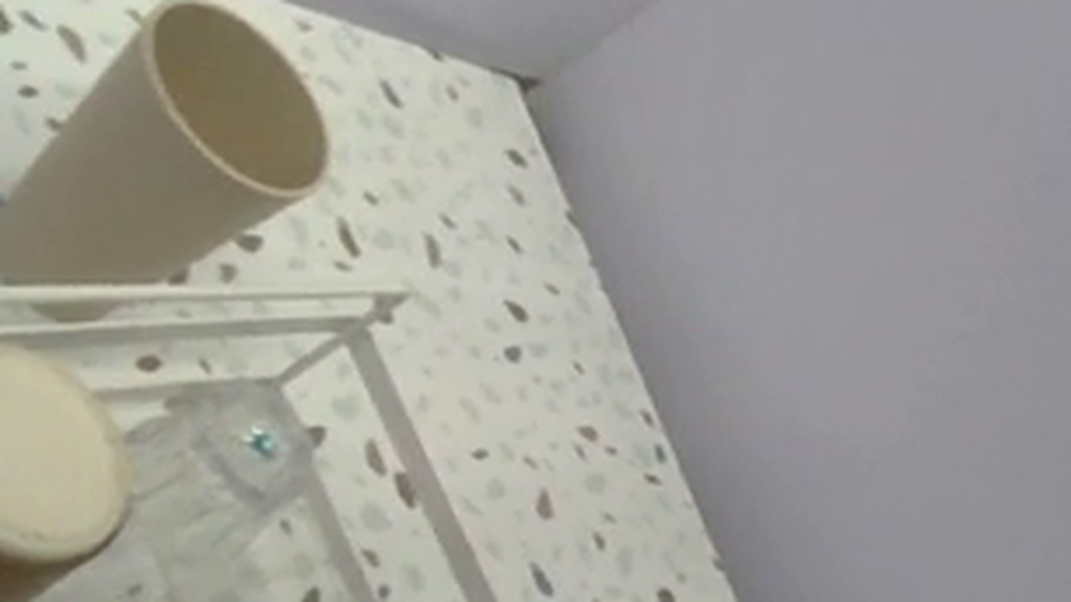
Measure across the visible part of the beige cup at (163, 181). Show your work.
Real size ≈ 7.5 cm
Edges: (74, 108), (234, 239)
Apparent size = sqrt((234 - 74)^2 + (239 - 108)^2) = 207 px
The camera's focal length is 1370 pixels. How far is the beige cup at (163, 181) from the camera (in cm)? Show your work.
Depth = focal length * real size / apparent size = 1370 * 7.5 / 207 = 49.6 cm
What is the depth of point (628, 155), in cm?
103.1
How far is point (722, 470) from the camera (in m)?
0.982
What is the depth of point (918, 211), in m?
0.916
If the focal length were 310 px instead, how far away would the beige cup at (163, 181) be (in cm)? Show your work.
Depth = focal length * real size / apparent size = 310 * 7.5 / 207 = 11.2 cm
